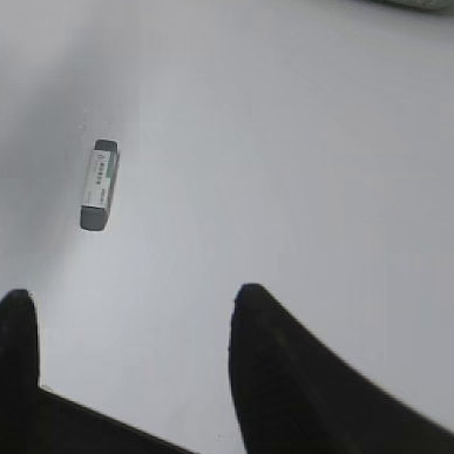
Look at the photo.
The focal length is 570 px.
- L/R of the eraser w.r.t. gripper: left
